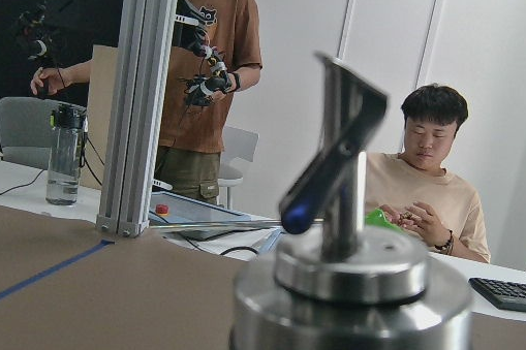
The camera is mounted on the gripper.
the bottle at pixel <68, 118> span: 24 cm
